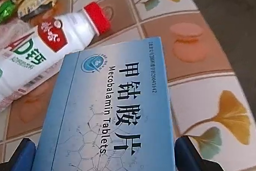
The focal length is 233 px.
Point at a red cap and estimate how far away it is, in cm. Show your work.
Location: (97, 18)
Opposite edges: (89, 3), (106, 31)
Apparent size = sqrt((106 - 89)^2 + (31 - 3)^2) = 33 px
Physical size ≈ 4.0 cm
Distance = focal length * physical size / apparent size = 233 * 4.0 / 33 = 28.2 cm
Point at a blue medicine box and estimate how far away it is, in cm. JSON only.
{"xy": [113, 148], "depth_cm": 10.6}
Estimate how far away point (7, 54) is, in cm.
25.9
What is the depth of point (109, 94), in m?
0.130
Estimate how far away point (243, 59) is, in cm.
66.9
